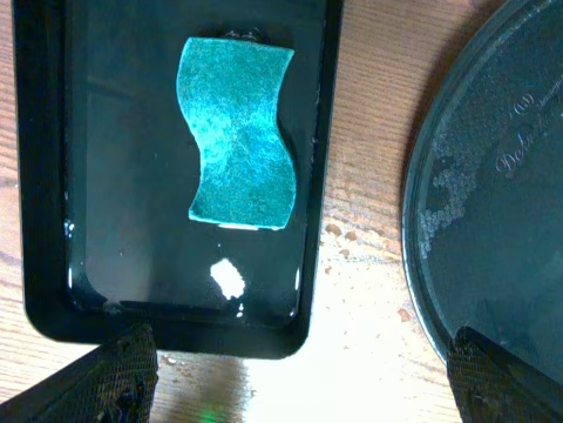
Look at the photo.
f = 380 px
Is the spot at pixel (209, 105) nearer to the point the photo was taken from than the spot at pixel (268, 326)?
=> Yes.
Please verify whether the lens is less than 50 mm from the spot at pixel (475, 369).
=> No.
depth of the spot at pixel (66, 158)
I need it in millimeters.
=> 273
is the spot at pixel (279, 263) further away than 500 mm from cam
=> No.
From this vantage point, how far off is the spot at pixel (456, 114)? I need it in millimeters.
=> 252
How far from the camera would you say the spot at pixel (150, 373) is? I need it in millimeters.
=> 95
